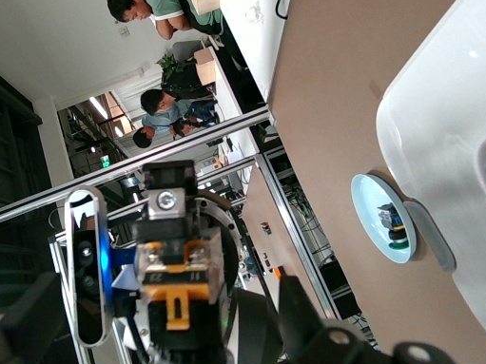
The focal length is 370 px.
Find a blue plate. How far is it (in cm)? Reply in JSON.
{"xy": [372, 193], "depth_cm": 73.9}
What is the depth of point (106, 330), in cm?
24.8
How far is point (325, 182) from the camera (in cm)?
102.5
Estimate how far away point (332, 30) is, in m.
0.68
